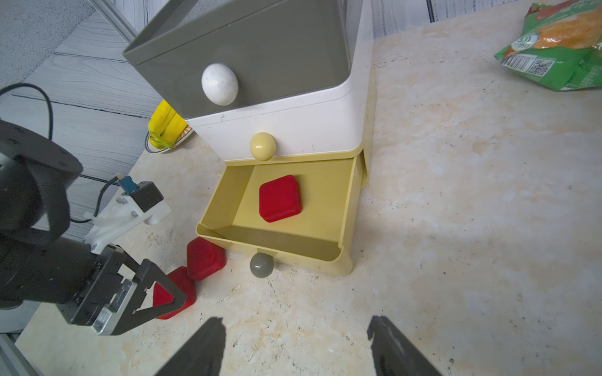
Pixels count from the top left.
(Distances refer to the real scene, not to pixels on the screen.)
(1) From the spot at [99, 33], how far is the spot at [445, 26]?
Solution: The 3D distance between the spot at [99, 33] and the spot at [445, 26] comes to 81.5 cm.
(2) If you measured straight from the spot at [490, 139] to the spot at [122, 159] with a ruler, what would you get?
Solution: distance from the spot at [490, 139] to the spot at [122, 159] is roughly 82.7 cm
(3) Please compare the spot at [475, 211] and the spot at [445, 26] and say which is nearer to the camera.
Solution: The spot at [475, 211] and the spot at [445, 26] differ in depth, and the closer of them is the spot at [475, 211].
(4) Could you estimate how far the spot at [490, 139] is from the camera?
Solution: Along the camera's viewing axis, the spot at [490, 139] is 24.7 cm out.
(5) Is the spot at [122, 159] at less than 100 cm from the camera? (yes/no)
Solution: yes
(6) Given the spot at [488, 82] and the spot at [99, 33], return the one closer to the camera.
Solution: In the comparison between the spot at [488, 82] and the spot at [99, 33], the closer to the camera is the spot at [488, 82].
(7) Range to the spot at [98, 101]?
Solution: From the viewpoint of this photo, the spot at [98, 101] is 56.6 cm away.
